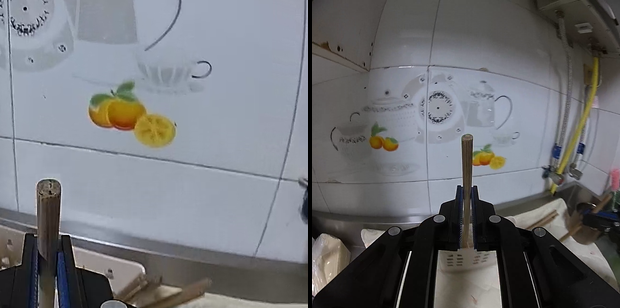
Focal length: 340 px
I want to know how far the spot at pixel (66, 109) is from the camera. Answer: 37.8 centimeters
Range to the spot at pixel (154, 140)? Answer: 38.0 centimeters
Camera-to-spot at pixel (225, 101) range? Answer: 35.4 centimeters
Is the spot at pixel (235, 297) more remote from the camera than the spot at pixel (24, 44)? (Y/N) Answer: Y
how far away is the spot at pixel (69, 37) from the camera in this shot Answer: 34.7 centimeters
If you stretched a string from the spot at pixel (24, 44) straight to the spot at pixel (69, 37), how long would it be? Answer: 5.7 centimeters
